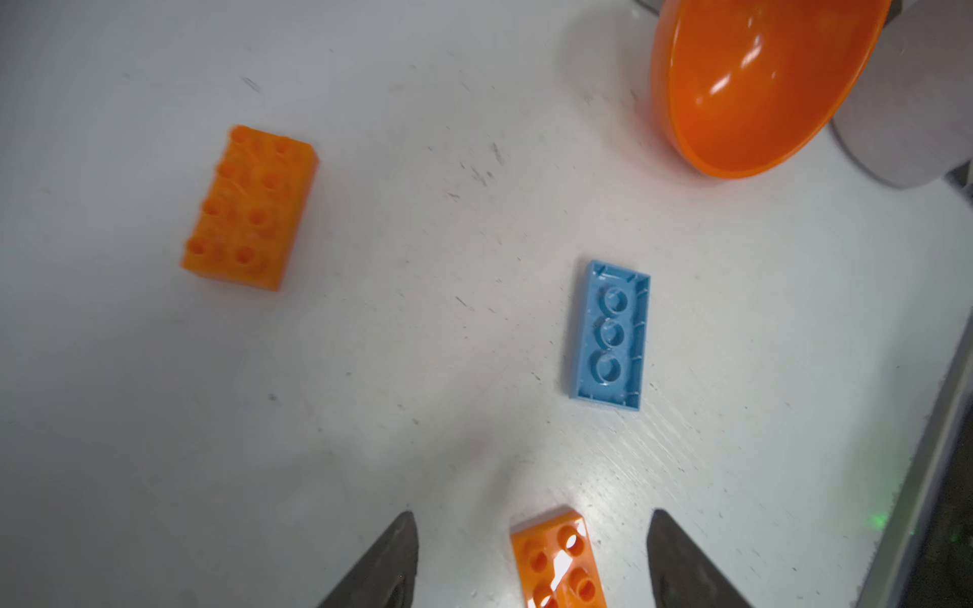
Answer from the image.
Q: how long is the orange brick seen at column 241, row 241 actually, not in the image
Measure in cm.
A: 6.2 centimeters.
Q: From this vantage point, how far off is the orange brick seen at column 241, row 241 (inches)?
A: 5.4 inches.
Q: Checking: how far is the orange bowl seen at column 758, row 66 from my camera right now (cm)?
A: 18.8 centimeters.
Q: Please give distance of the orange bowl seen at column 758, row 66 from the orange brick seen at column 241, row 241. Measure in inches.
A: 10.6 inches.
